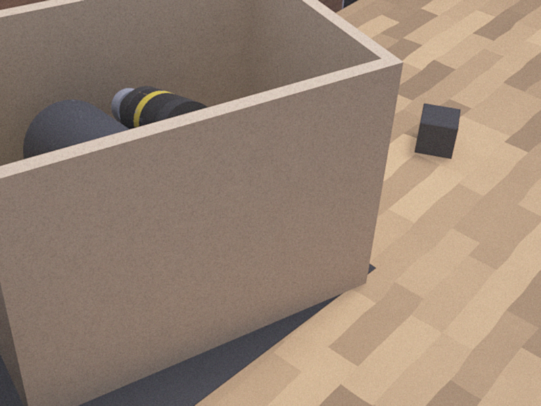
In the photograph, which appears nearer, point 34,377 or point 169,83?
point 34,377

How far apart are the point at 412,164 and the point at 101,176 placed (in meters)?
0.446

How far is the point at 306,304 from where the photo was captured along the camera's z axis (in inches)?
27.22

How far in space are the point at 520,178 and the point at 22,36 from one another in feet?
1.683

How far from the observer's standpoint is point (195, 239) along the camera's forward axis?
0.573 m

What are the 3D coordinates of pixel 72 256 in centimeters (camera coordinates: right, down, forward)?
(-12.5, 3.4, 52.2)

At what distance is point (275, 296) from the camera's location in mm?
662

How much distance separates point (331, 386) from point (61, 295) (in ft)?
0.733

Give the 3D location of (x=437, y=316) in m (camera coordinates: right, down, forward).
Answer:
(0.141, 0.096, 0.697)

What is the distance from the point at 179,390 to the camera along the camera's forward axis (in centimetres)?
62.4

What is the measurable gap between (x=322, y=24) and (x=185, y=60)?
14.2cm

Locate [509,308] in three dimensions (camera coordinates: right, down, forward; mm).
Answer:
(206, 91, 708)

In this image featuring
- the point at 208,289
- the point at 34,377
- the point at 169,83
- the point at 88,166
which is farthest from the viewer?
the point at 169,83

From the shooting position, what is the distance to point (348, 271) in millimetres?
698

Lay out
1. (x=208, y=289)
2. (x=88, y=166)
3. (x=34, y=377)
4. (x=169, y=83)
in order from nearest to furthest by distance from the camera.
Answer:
1. (x=88, y=166)
2. (x=34, y=377)
3. (x=208, y=289)
4. (x=169, y=83)

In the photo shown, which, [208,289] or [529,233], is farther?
[529,233]

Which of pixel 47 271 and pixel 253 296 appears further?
pixel 253 296

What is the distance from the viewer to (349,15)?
1.126 metres

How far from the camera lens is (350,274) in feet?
2.302

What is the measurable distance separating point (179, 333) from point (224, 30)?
0.271 meters

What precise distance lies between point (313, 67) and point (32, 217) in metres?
0.279

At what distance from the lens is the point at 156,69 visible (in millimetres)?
708

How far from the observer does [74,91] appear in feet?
2.220
